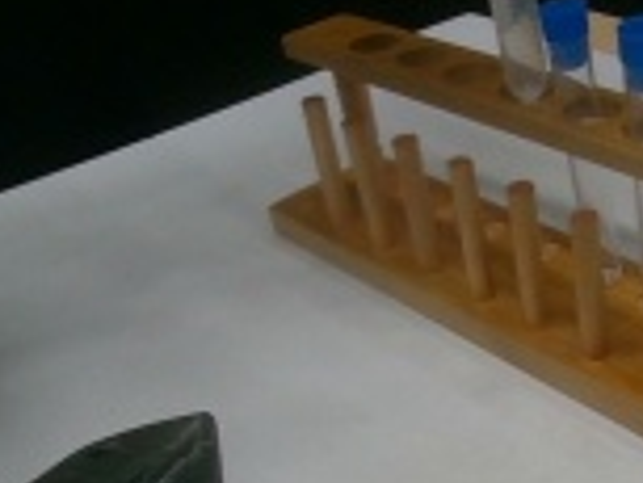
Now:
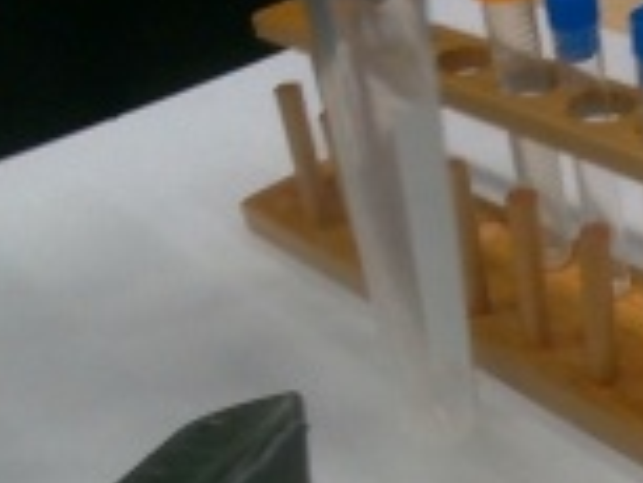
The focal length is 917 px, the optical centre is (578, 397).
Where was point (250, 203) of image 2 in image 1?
[278, 208]
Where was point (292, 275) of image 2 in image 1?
[313, 271]
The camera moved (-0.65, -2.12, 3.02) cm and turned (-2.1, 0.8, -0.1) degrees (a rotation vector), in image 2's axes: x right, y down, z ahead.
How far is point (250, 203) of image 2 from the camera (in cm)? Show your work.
In image 1: (278, 208)
Lens distortion: small
With the camera's turn undone = (278, 208) rotated by (2.1, -0.8, 0.1) degrees = (262, 171)
Shift in y = 171 - 203 = -32 px
Pixels from centre = 171 - 397 = -226 px
Depth = (focal length * move down - pixels from centre * move ahead) / shift = (917 * (-2.12) - (-226) * 3.02) / (-32) = (-1944.04 - (-682.52)) / (-32) = -1261.52 / (-32) = 39.4 cm
